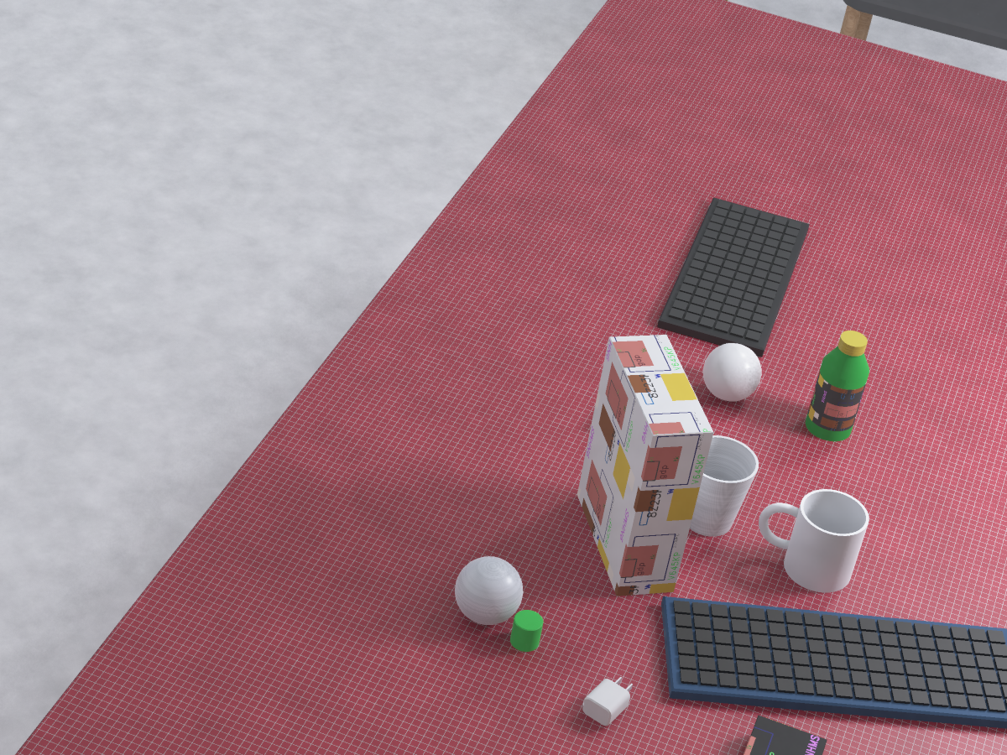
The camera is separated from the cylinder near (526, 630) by 1.96 m.
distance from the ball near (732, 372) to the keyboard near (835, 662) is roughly 0.42 m
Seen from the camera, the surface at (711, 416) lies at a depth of 2.31 m.
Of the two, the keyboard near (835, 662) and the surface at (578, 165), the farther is the surface at (578, 165).
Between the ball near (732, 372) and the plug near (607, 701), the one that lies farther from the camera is the ball.
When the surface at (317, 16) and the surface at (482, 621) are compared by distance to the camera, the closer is the surface at (482, 621).
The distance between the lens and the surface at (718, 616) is 2.03 m.
